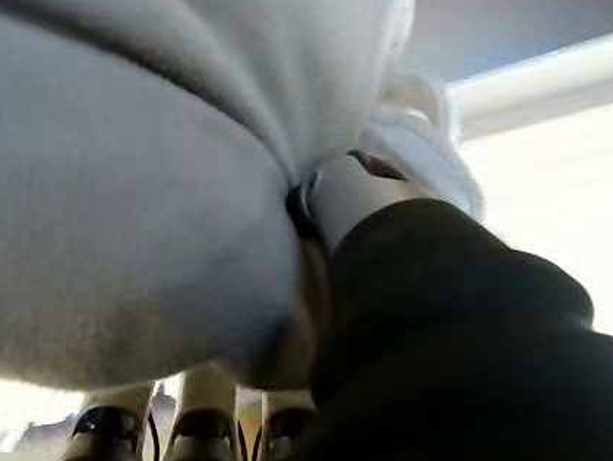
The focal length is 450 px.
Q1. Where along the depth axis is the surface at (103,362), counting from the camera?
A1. 69 millimeters

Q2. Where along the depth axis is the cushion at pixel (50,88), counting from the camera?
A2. 59 millimeters

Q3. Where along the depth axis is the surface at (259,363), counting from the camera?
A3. 79 millimeters

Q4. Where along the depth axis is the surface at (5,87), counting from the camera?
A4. 56 millimeters

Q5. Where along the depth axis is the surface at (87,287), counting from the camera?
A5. 65 millimeters

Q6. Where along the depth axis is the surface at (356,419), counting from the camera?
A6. 53 millimeters

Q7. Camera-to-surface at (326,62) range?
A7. 93 millimeters

